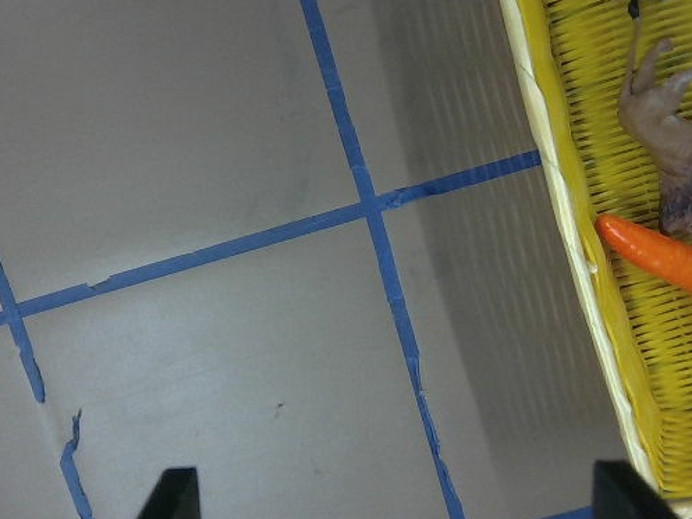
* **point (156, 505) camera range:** 12.7 cm
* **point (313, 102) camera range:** 38.9 cm
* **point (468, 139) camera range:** 39.0 cm
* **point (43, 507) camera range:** 43.7 cm
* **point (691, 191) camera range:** 35.9 cm
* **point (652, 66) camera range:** 36.6 cm
